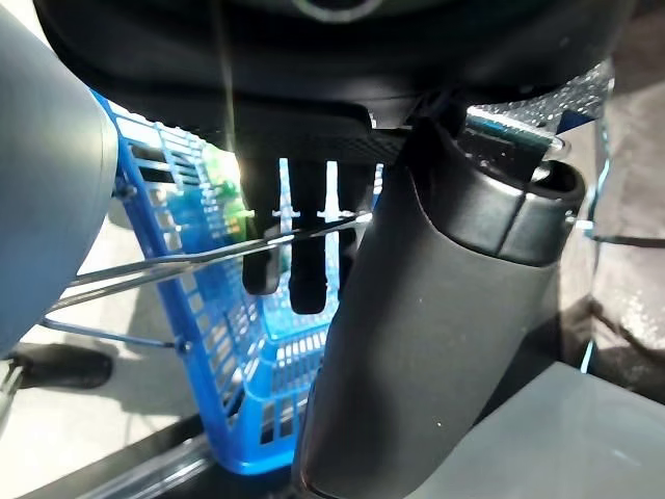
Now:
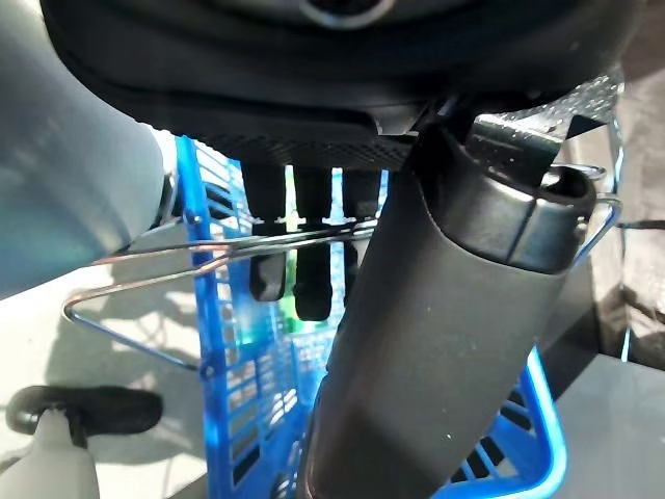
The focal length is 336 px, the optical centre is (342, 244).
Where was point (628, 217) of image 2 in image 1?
[603, 231]
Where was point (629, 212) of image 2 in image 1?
[605, 226]
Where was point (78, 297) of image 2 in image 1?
hidden
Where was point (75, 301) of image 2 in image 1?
hidden
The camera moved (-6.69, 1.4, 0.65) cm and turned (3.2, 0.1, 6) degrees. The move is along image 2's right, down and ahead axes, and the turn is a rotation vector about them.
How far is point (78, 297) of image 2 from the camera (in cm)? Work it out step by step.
Same point in image 1: hidden, so can't triangulate
Estimated depth ~ 42.5 cm
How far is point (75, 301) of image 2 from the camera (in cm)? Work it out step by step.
Same point in image 1: hidden, so can't triangulate
Estimated depth ~ 42.7 cm
